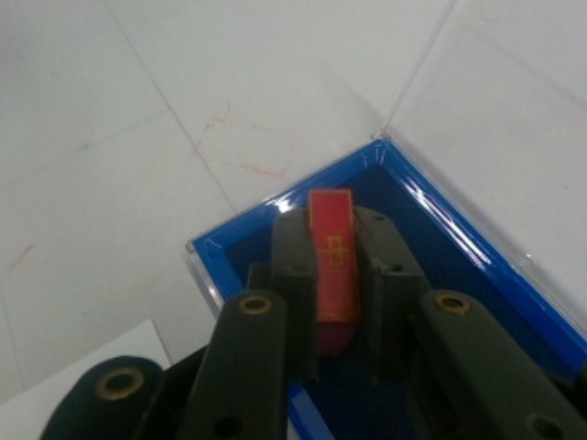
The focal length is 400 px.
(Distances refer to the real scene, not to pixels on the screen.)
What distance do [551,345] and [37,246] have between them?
0.183m

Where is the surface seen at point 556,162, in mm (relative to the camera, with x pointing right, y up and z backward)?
(109, 24, -165)

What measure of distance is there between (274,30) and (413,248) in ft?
0.487

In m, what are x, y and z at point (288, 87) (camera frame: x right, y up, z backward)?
(-0.002, 0.065, -0.194)

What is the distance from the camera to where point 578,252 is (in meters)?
0.145

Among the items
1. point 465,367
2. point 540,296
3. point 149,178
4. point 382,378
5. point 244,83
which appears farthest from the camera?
point 244,83

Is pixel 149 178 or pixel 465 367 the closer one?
pixel 465 367

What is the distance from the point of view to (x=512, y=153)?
16.8 cm

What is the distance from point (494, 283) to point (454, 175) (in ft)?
0.184

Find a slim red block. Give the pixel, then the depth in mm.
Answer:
(332, 266), 92 mm

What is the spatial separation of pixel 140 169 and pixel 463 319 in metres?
0.149

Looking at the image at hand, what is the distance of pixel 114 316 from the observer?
14.3cm

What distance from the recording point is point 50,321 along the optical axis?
143mm

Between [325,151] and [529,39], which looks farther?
[529,39]

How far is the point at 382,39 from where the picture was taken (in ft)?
0.680

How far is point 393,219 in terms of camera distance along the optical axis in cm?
14.0

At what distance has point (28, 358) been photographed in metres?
0.137

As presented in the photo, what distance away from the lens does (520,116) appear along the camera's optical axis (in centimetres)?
17.7
